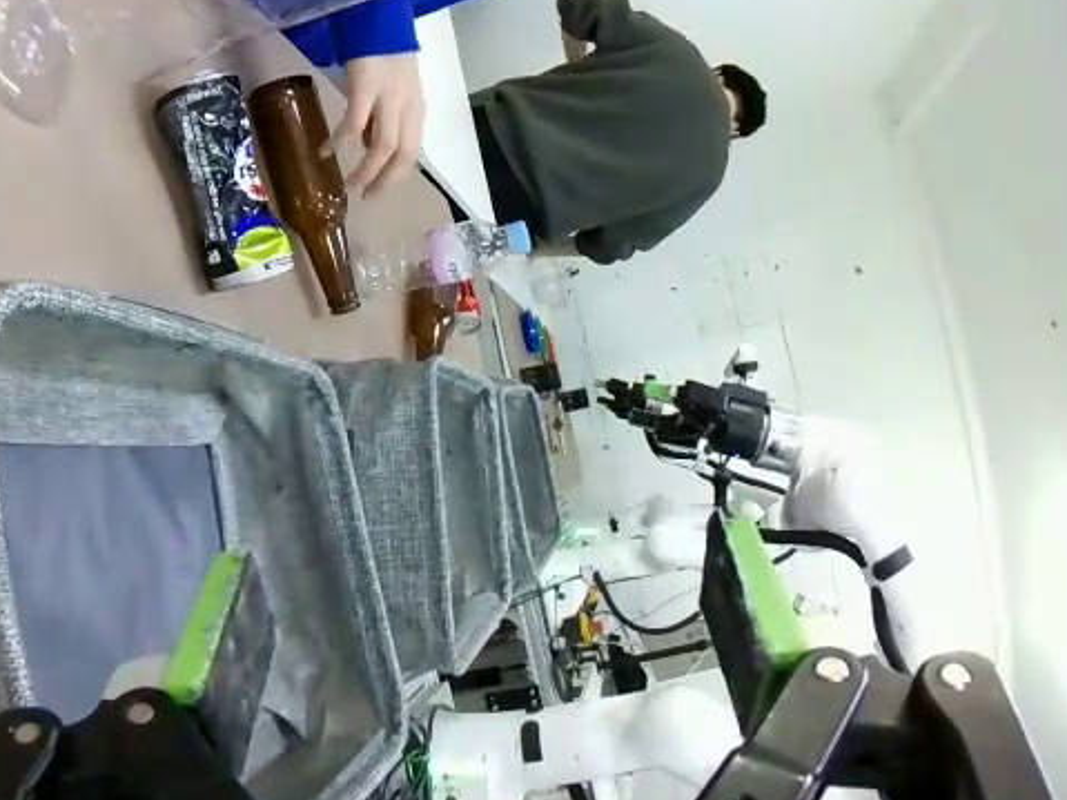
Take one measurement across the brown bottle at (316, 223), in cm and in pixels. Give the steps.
Physical span ≈ 19.3 cm
Edge pixels: (276, 80), (342, 312)
Apparent span = sqrt((342 - 276)^2 + (312 - 80)^2) = 241 px
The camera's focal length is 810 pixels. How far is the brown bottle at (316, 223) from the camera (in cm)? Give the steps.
Depth = focal length * physical span / apparent span = 810 * 19.3 / 241 = 64.9 cm
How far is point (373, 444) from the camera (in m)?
0.513
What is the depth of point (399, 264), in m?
0.925
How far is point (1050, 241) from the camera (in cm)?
237.6
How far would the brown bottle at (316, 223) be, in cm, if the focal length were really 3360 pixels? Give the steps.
Depth = focal length * physical span / apparent span = 3360 * 19.3 / 241 = 269.1 cm
